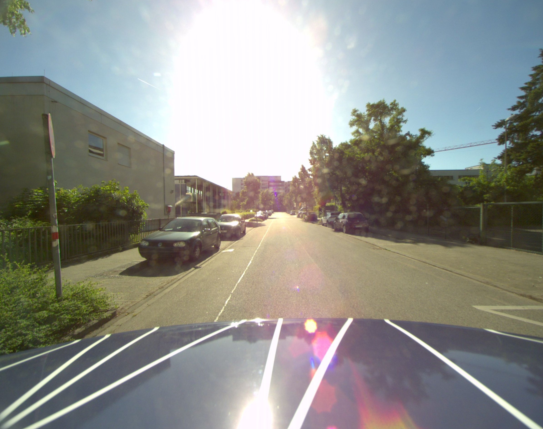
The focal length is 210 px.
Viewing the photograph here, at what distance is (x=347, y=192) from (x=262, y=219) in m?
14.9

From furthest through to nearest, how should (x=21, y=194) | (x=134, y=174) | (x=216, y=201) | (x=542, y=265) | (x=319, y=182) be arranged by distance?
(x=216, y=201), (x=319, y=182), (x=134, y=174), (x=21, y=194), (x=542, y=265)

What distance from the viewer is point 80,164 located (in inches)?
494

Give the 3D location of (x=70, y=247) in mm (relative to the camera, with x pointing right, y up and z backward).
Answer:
(-6589, -1100, -7165)

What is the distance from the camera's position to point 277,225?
23839mm

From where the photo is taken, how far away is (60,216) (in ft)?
31.1

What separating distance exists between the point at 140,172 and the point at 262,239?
40.8 feet

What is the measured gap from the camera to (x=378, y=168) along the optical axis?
56.1ft

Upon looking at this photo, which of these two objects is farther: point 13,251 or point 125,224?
point 125,224

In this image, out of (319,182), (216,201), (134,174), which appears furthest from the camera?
(216,201)

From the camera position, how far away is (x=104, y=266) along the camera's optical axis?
6819 mm

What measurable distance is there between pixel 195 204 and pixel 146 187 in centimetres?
1880

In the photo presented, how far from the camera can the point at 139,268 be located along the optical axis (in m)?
6.61

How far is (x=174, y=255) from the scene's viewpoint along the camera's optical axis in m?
6.33

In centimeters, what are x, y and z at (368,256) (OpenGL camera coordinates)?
(384, -163, -788)

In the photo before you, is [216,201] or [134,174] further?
[216,201]

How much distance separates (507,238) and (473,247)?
6.80 meters

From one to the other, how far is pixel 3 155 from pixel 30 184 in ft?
6.20

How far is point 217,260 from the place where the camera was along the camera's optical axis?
25.7 ft

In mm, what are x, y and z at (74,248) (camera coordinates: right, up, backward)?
(-6695, -1161, -7409)

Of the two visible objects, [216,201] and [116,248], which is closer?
[116,248]

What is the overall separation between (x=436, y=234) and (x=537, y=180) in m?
25.6

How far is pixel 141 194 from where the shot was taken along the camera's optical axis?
17763mm
